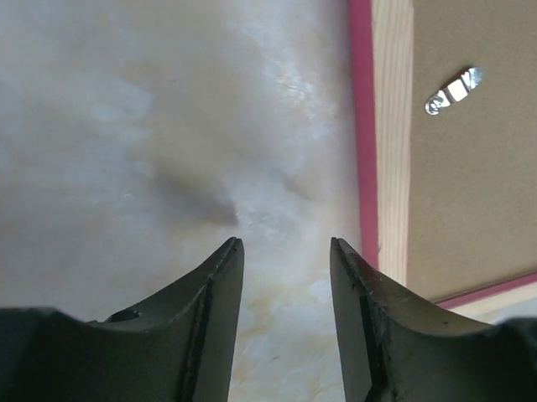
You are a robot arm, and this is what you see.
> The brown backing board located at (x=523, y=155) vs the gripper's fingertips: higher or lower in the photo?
higher
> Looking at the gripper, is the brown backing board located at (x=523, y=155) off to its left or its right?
right
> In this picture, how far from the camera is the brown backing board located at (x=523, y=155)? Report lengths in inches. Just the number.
7.1
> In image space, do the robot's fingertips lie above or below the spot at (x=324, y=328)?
above
